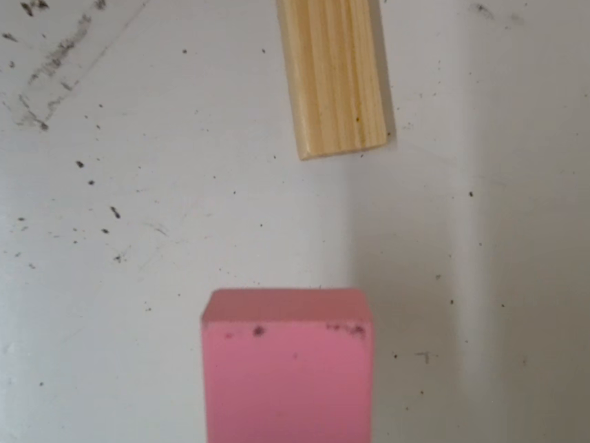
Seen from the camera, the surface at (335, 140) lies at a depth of 16.1 centimeters.
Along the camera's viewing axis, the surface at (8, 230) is 14.8 centimeters out.
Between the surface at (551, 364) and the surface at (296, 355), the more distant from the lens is the surface at (551, 364).
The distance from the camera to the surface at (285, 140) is 17.0 centimeters.
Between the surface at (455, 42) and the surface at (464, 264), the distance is 8.2 centimeters.
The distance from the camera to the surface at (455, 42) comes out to 18.7 centimeters.
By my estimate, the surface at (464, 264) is 18.7 centimeters from the camera.
